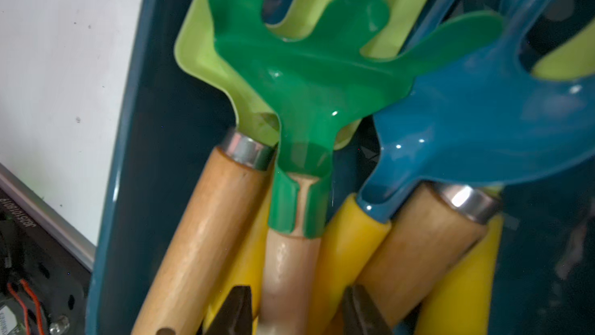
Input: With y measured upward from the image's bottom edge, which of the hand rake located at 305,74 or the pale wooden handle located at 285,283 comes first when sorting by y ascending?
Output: the pale wooden handle
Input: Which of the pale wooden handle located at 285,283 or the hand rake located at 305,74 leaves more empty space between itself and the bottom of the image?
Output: the hand rake
